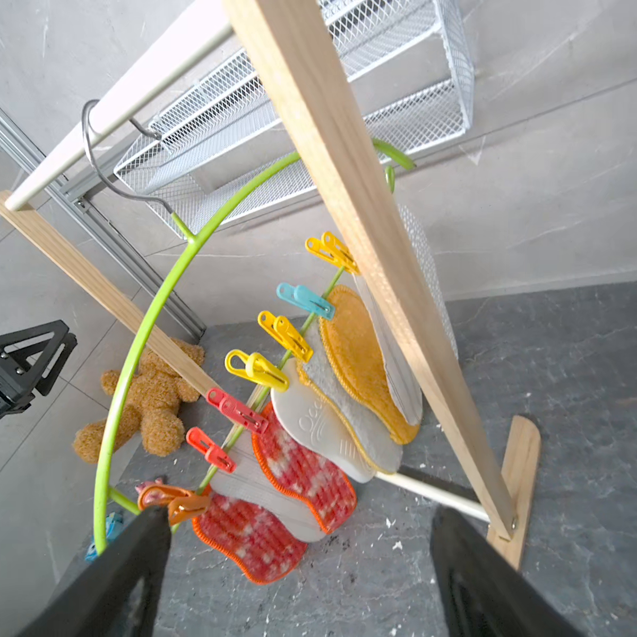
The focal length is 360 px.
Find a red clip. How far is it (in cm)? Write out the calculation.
Pixel: (236, 410)
Edge pixels: (207, 392), (266, 429)
Apparent span = √((266 - 207)² + (429 - 392)²) = 70 px
Real span ≈ 5.5 cm
Distance from the camera = focal length · real span / apparent span = 360 · 5.5 / 70 = 28.3 cm
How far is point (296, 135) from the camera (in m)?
0.124
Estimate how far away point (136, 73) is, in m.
0.152
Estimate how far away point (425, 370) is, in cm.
19.6
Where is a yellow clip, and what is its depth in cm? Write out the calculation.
Pixel: (278, 326)
Edge pixels: (263, 311), (309, 358)
Apparent span = √((309 - 263)² + (358 - 311)²) = 66 px
Real span ≈ 5.5 cm
Distance from the camera = focal length · real span / apparent span = 360 · 5.5 / 66 = 30.0 cm
